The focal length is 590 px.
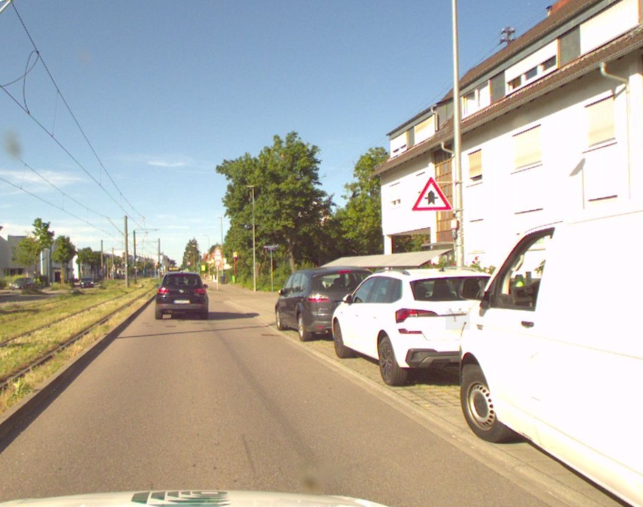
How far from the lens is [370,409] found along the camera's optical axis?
6.86 metres

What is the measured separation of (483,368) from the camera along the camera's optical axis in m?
5.49

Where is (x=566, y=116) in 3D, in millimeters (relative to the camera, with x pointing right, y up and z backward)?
(7078, 4152, -20729)

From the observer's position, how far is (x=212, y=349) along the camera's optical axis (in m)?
11.7

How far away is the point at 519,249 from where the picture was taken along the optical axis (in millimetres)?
5191

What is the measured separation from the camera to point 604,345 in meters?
3.66

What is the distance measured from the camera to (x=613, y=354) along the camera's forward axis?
362 centimetres

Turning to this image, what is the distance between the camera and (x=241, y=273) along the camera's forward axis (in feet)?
223

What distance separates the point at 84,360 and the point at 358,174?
45.1m

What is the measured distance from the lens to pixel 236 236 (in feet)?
173

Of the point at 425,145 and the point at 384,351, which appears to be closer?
the point at 384,351

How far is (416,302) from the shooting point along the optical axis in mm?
7925

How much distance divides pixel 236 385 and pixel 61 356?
13.6 ft

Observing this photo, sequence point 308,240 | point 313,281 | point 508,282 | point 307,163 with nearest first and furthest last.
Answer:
1. point 508,282
2. point 313,281
3. point 307,163
4. point 308,240

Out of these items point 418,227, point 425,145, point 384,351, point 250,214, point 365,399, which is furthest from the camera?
point 250,214

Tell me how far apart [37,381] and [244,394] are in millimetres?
3012

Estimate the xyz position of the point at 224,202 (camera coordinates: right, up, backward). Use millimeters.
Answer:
(-8927, 4424, -51956)

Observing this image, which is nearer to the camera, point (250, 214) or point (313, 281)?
point (313, 281)

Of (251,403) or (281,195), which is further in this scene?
(281,195)

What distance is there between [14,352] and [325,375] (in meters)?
6.32

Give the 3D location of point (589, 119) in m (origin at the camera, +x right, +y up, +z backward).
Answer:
(7.38, 3.85, -19.85)

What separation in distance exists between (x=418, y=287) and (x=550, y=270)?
3.36 meters

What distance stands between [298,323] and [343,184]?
37629 millimetres
